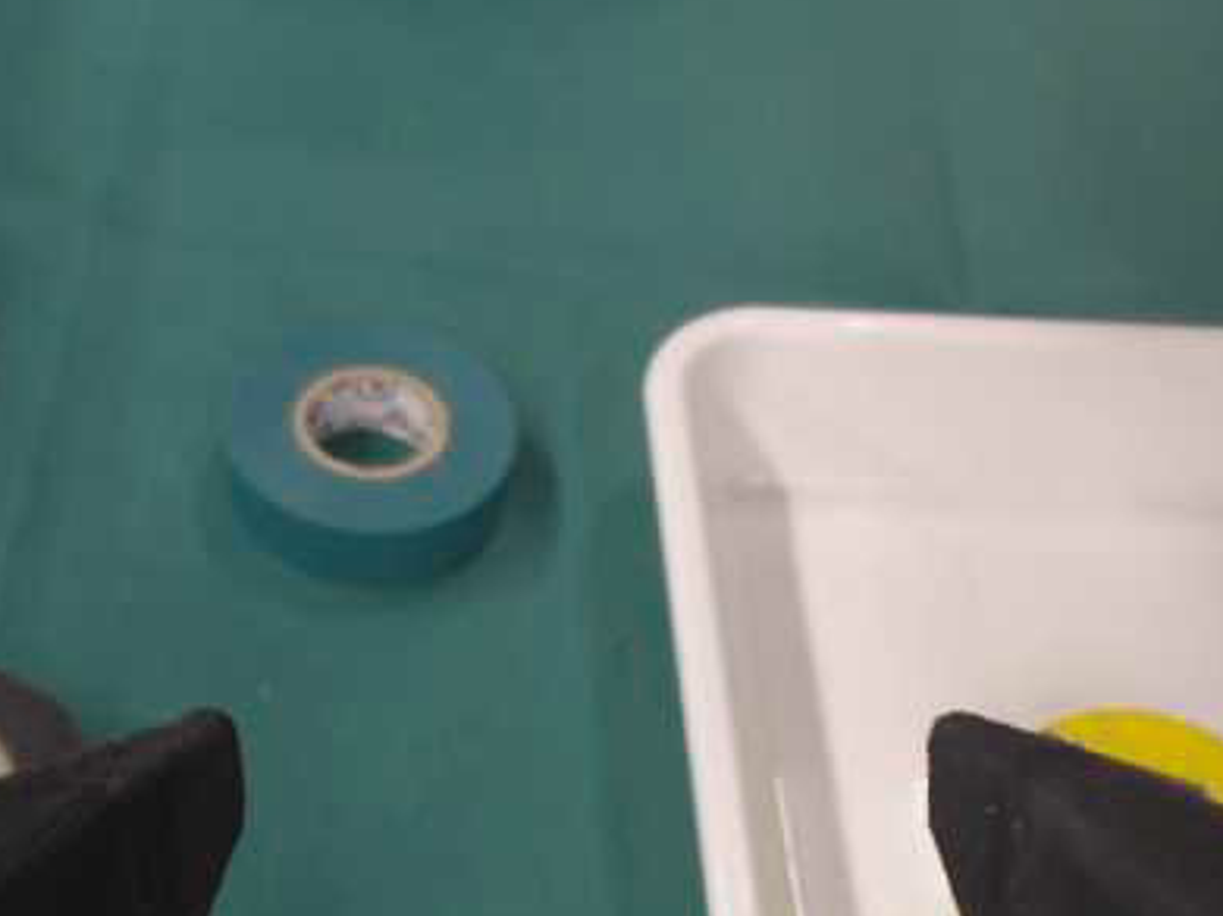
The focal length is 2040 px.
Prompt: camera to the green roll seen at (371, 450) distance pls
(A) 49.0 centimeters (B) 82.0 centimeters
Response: (A)

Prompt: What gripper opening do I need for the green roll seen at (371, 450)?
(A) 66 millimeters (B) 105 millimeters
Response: (A)

